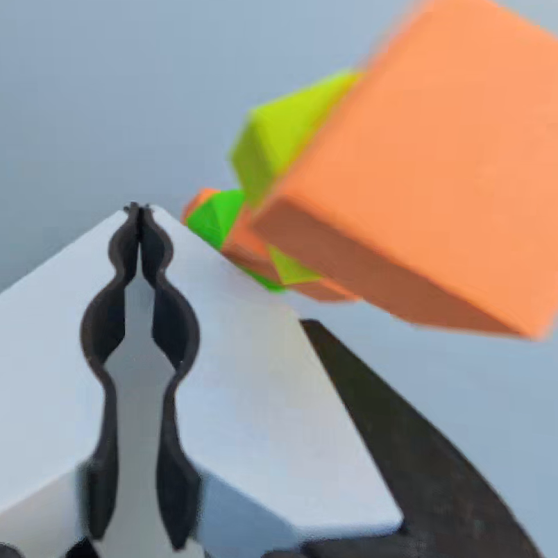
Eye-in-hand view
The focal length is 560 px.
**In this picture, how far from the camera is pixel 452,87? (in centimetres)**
5.8 cm, roughly.

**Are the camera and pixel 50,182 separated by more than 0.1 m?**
Yep

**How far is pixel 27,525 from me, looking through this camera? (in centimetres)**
6.2 cm or so.

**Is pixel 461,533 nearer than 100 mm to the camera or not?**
Yep

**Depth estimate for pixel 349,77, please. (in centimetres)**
I'd estimate 8.2 cm.

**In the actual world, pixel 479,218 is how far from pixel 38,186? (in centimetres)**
16.6 cm

